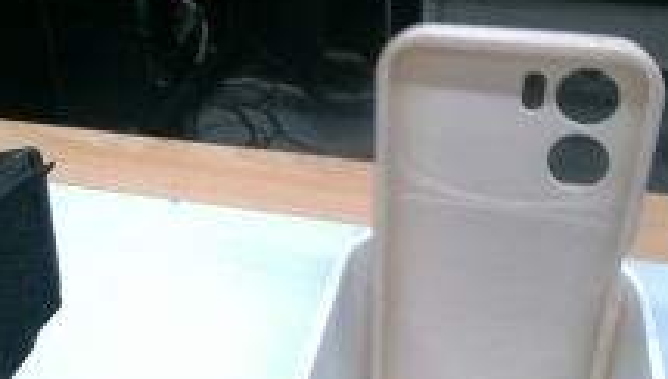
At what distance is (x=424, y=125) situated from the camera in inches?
8.48

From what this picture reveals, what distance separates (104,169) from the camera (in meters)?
0.488

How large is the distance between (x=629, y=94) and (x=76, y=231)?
32.6 centimetres

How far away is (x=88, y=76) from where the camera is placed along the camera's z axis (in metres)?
1.588

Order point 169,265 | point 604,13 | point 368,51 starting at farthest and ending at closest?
point 368,51 → point 604,13 → point 169,265

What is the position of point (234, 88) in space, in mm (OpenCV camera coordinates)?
(-315, -321, 2128)

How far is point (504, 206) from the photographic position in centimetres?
22.1

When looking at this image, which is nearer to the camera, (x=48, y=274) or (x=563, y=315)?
(x=48, y=274)

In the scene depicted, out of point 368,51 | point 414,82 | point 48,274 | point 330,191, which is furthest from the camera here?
point 368,51

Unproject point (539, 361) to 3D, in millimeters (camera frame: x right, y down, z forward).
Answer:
(73, 61, 244)

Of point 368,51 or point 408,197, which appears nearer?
point 408,197

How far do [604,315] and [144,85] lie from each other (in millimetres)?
1664

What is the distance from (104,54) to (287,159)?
1260 mm

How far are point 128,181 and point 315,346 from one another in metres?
0.313

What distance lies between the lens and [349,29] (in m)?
1.928

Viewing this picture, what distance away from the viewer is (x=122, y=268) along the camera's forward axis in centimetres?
37.9

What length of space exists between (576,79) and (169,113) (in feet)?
5.684

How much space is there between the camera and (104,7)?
1.554 metres

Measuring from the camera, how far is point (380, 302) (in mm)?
247

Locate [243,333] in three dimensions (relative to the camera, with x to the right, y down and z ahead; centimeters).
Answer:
(-4.4, 7.1, 33.8)

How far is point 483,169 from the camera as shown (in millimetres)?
217

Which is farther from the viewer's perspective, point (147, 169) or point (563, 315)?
point (147, 169)

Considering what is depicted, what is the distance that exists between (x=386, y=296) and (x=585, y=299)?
0.224 feet
